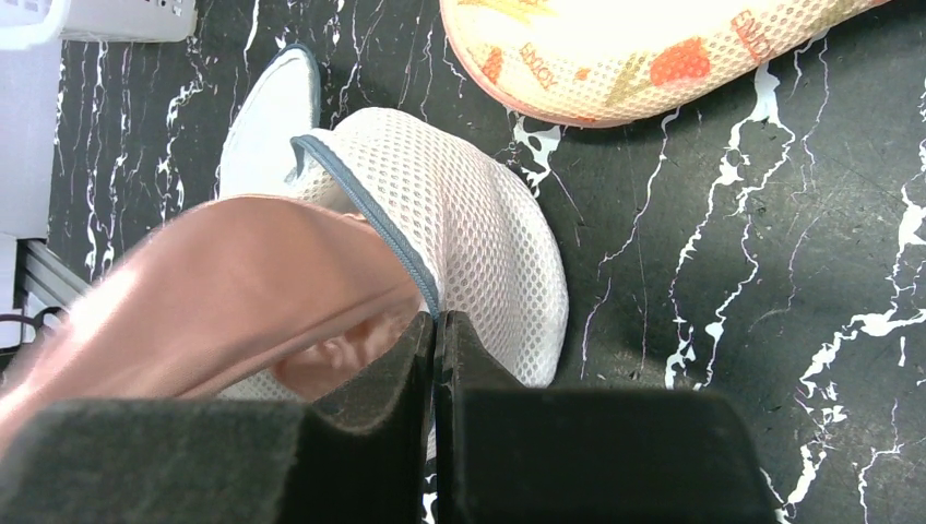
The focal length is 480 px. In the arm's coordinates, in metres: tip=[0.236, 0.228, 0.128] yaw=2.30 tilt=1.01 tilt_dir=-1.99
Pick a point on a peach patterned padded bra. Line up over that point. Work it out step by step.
Peach patterned padded bra: pixel (586, 62)
Going straight down, the gripper lands at: (511, 308)
Gap right in the image ≈ 0.029 m
Gap up in the image ≈ 0.097 m
Image right, in the arm's axes = (cos(yaw), sin(yaw)) = (cos(2.30), sin(2.30)) = (-0.666, 0.746)
Image up, in the arm's axes = (-sin(yaw), cos(yaw)) = (-0.746, -0.666)
Move = gap right · image right + gap up · image up = 0.029 · (-0.666, 0.746) + 0.097 · (-0.746, -0.666) = (-0.092, -0.043) m
Goal = tip + move = (0.236, 0.228) + (-0.092, -0.043) = (0.144, 0.185) m
Distance to move = √((-0.092)² + (-0.043)²) = 0.102 m
Lined up before moving (within 0.02 m)? 0.102 ≥ 0.02, so no
